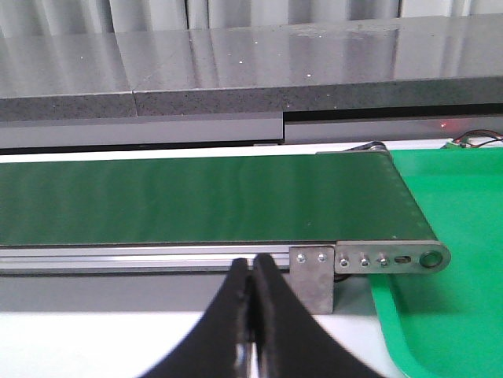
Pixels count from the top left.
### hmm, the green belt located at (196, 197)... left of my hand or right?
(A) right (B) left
B

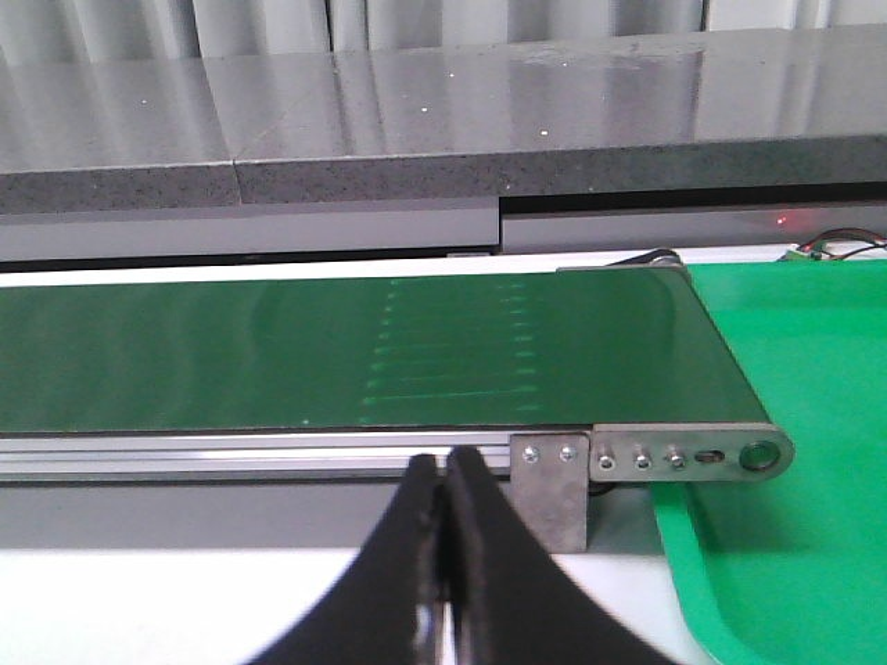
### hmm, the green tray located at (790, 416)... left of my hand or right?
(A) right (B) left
A

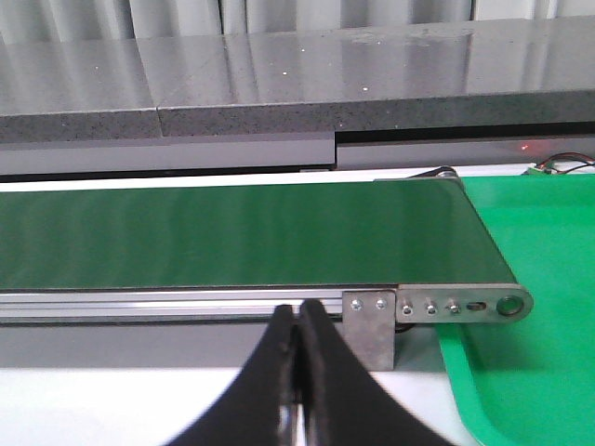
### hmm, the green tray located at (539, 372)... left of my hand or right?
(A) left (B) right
B

